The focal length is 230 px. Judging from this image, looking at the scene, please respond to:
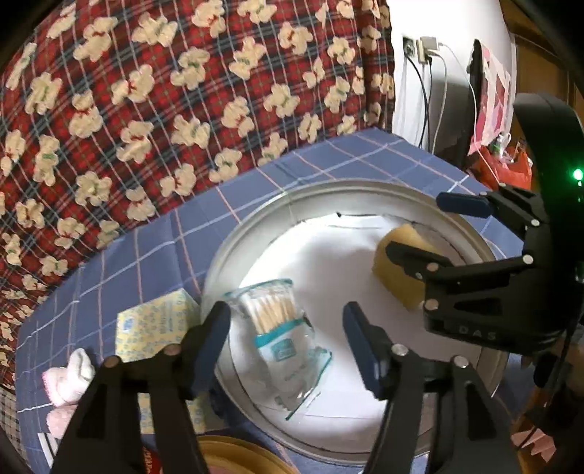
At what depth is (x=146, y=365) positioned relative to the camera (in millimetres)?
67

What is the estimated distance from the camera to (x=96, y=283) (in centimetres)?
28.4

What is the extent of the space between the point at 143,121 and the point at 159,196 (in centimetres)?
14.9

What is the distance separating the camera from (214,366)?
8.7cm

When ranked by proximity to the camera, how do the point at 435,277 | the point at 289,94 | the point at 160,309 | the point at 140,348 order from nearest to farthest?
the point at 435,277, the point at 140,348, the point at 160,309, the point at 289,94

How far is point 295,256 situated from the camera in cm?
25.2

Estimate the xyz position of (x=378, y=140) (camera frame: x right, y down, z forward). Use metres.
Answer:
(0.220, -0.259, 0.454)

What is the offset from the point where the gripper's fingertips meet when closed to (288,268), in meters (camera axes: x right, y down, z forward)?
(0.003, -0.014, 0.114)

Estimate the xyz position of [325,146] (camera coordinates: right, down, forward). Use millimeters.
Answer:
(89, -229, 454)

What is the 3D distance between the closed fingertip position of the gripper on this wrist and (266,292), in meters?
0.057

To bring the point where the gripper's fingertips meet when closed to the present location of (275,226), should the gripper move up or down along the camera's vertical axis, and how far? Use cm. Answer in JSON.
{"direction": "up", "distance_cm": 6.0}

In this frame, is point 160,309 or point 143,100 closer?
point 160,309

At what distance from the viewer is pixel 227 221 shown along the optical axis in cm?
33.1

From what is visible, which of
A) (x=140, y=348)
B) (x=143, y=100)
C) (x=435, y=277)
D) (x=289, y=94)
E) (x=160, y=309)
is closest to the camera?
(x=435, y=277)

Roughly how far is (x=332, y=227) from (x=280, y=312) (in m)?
0.139

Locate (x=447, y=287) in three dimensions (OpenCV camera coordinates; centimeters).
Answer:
(8.5, 2.0, 9.3)

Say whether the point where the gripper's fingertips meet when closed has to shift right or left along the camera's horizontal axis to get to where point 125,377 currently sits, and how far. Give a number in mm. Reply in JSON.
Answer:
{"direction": "left", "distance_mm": 61}

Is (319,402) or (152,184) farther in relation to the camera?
(152,184)

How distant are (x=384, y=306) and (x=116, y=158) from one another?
42.6 centimetres

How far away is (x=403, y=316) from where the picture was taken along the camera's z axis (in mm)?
187

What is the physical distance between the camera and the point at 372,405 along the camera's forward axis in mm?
140

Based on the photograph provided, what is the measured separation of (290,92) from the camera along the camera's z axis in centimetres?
36.1

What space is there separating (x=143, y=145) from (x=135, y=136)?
0.022 m

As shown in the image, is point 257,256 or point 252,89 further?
point 252,89

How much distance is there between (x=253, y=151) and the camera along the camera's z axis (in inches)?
16.38

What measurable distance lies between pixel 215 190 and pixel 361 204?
0.272 meters

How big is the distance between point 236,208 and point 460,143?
85.7 cm
